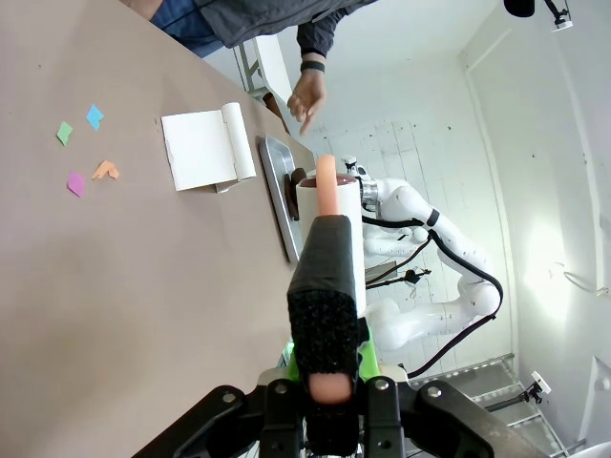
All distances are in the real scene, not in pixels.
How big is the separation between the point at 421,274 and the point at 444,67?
2.53 meters

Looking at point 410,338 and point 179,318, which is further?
point 410,338

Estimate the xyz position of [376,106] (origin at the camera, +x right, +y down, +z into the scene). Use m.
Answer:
(0.821, -1.478, 3.774)

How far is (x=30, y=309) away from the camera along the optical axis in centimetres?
18.1

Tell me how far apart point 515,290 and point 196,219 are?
4.04 metres

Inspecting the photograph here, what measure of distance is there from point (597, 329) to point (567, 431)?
3.908 ft

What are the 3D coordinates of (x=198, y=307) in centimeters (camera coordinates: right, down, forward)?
(-13.3, 9.1, 40.9)

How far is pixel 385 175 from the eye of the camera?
386.1 cm

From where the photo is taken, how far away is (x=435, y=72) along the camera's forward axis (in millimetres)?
3547

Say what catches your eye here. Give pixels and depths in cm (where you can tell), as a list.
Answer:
- scraps (65, 133): 24.2 cm
- roll (327, 187)

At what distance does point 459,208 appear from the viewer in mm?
3701

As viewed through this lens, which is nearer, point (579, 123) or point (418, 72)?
point (579, 123)

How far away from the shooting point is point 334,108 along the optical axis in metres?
3.88

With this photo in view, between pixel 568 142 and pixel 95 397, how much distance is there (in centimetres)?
284.2

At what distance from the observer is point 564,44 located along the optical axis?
160.9 cm

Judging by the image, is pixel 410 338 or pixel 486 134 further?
pixel 486 134

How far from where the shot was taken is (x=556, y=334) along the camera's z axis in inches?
100.40

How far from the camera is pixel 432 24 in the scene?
8.945ft
